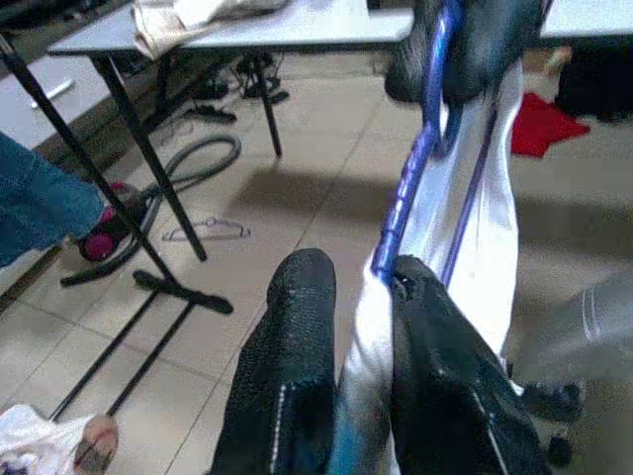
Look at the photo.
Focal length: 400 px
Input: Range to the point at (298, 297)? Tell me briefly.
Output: The z-distance from the camera to the point at (298, 297) is 2.8in.
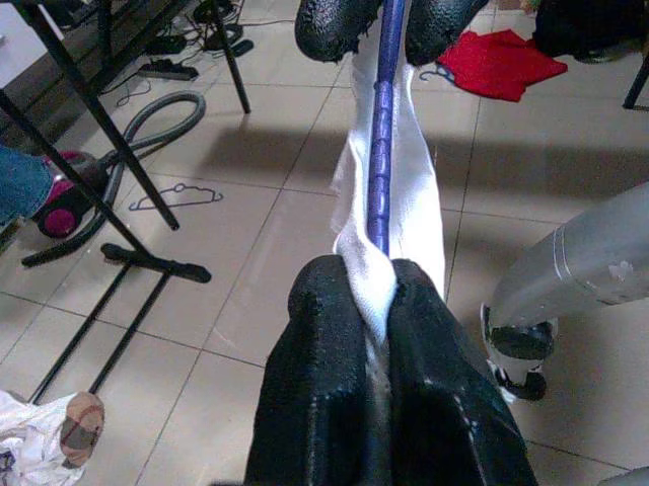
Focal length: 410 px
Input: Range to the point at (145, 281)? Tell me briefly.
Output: The z-distance from the camera to the point at (145, 281) is 44.5in.
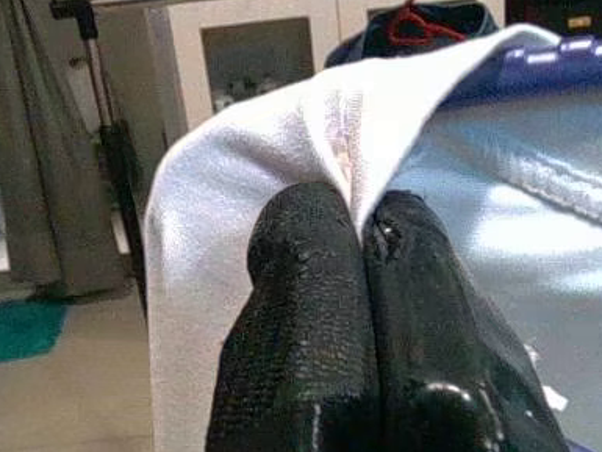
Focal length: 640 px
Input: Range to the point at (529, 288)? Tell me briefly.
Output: The z-distance from the camera to the point at (529, 288) is 4.4in.
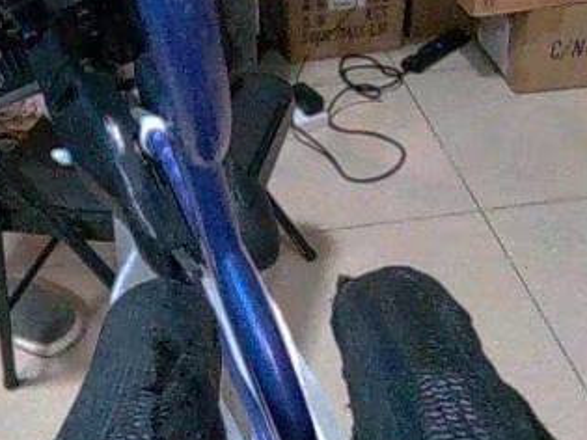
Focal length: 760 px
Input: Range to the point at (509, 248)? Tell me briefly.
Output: The z-distance from the camera to the point at (509, 248) is 51.4in.
